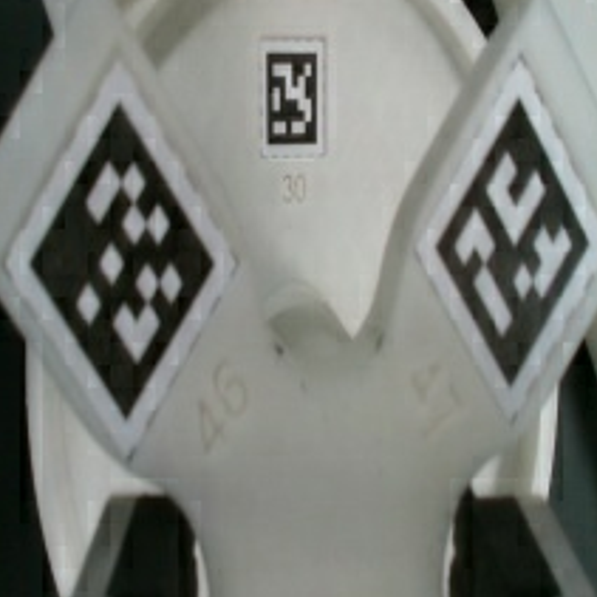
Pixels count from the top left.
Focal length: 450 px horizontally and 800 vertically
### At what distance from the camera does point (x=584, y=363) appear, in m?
The camera is 0.19 m from point (x=584, y=363).

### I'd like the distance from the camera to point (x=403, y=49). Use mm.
The depth is 182 mm.

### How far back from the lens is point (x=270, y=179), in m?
0.18 m from the camera.

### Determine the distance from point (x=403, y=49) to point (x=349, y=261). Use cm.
Approximately 5 cm.

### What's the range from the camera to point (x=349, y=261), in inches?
Depth: 7 in.

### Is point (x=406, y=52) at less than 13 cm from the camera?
No.

